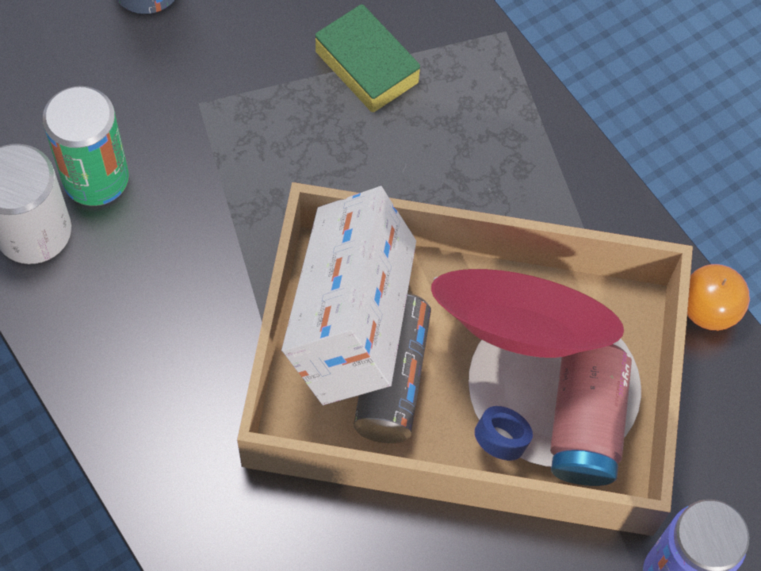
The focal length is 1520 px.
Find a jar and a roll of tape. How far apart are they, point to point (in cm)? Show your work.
Jar: pixel (701, 540), depth ≈ 123.0 cm
Roll of tape: pixel (499, 441), depth ≈ 134.6 cm
Gap across the image ≈ 17.0 cm
Depth gap = 134.6 - 123.0 = 11.6 cm
Straight-line distance = sqrt(gap across the image^2 + depth gap^2) = sqrt(17.0^2 + 11.6^2) = 20.6 cm
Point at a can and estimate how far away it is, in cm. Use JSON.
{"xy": [30, 206], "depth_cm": 137.4}
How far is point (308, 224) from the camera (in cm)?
148.3
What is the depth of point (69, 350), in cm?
143.2
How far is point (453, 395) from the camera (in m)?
1.42
